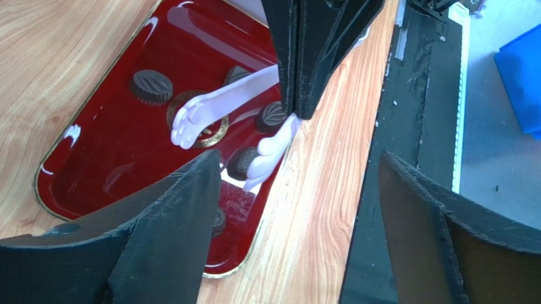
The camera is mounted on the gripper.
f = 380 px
> Moving forward 100 millimeters along where it's aimed, does the hand stay short of the glossy red tray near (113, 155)?
No
> If the gripper were to line up with the glossy red tray, would it shift left or right?
Easy: left.
